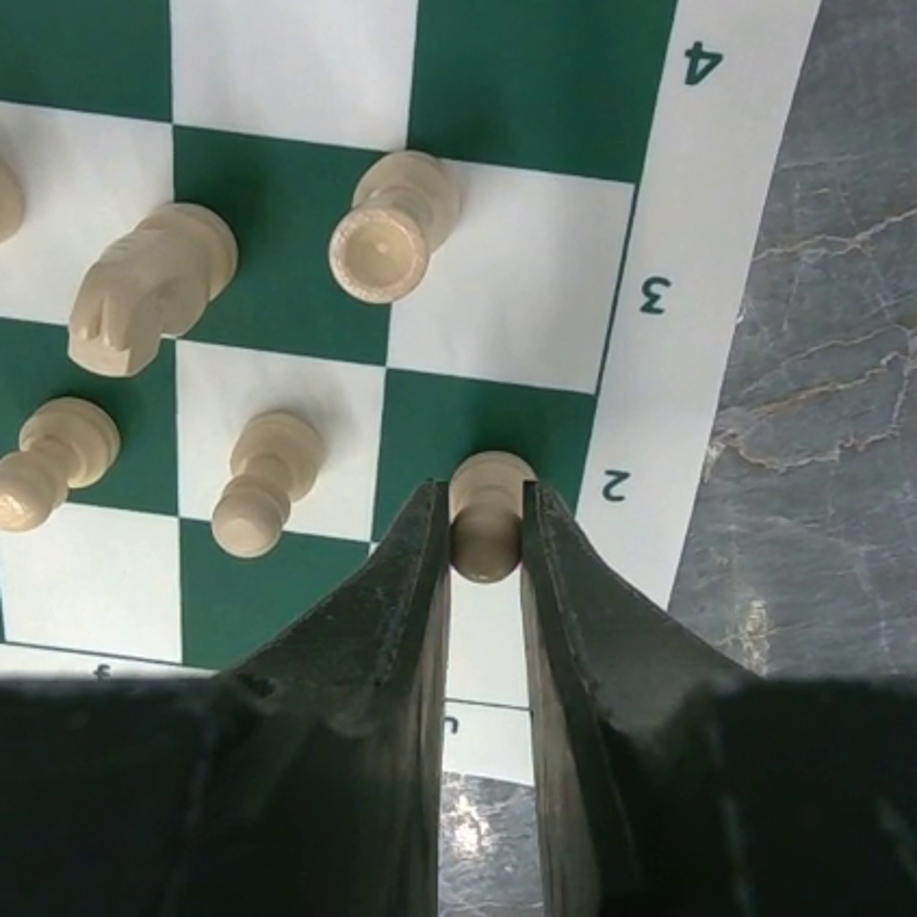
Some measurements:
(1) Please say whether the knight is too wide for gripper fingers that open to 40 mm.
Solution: no
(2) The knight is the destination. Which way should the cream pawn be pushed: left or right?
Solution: left
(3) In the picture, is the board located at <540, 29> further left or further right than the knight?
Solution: right
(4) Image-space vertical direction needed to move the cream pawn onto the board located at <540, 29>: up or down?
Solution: up
